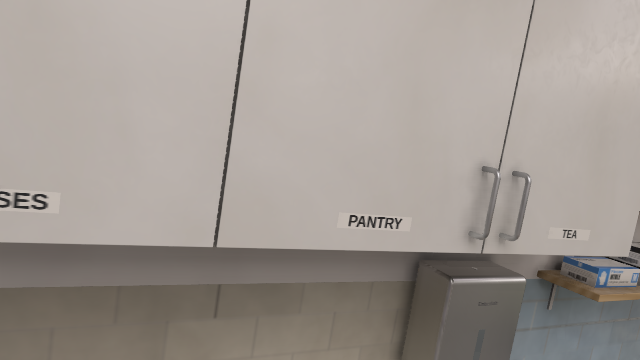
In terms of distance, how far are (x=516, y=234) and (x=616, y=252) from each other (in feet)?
1.347

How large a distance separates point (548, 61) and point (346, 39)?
429 millimetres

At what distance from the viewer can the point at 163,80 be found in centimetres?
48.9

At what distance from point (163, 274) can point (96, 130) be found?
45.3 cm

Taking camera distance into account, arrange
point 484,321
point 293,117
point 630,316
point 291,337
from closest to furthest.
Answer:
point 293,117 < point 291,337 < point 484,321 < point 630,316

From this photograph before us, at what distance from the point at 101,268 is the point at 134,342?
17.3cm

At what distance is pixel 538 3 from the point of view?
730 millimetres

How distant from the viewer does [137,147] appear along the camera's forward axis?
0.489 metres

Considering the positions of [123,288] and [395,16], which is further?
[123,288]

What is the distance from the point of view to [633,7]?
0.847m

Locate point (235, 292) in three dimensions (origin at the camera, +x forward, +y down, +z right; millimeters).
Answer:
(913, 249, -187)

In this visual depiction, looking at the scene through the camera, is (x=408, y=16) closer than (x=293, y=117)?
No

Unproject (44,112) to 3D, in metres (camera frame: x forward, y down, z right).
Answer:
(0.443, -0.073, -0.297)

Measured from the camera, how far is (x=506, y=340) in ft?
3.752

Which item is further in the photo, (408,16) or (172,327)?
(172,327)

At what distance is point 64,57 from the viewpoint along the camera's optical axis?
0.443m

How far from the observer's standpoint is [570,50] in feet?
2.580

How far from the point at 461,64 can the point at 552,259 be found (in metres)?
1.008

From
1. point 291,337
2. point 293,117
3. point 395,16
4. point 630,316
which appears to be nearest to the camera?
point 293,117

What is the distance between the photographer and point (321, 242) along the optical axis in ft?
2.031

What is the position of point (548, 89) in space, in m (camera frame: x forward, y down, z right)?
(0.778, -0.171, 0.432)

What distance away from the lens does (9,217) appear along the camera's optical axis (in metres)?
0.445

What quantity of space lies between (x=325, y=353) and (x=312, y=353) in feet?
0.124
